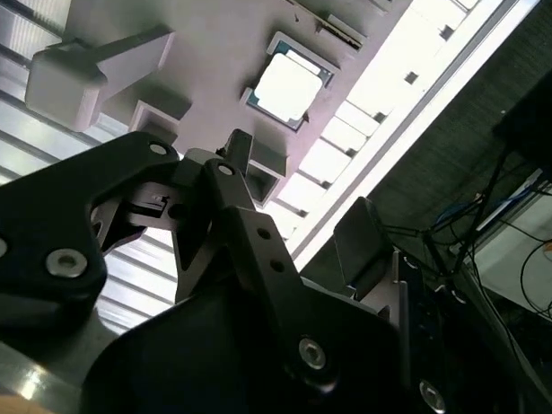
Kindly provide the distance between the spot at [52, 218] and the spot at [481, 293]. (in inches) Estimated: 48.6 inches.
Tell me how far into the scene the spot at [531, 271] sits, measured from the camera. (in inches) About 51.0 inches.
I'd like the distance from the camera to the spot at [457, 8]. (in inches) I'd estimate 10.2 inches.
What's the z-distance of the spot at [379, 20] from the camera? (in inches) The camera is 10.2 inches from the spot at [379, 20].
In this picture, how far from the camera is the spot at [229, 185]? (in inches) That's 4.2 inches.
